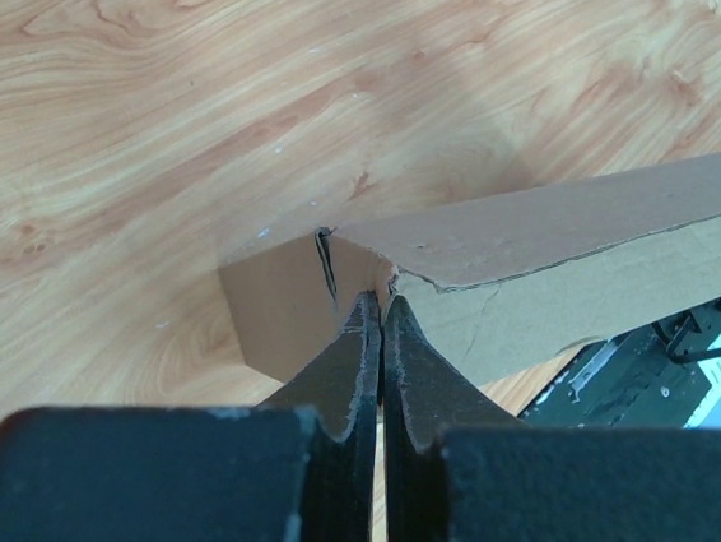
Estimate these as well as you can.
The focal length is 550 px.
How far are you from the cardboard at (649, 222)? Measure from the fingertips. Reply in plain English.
The cardboard is 3.3 in away.

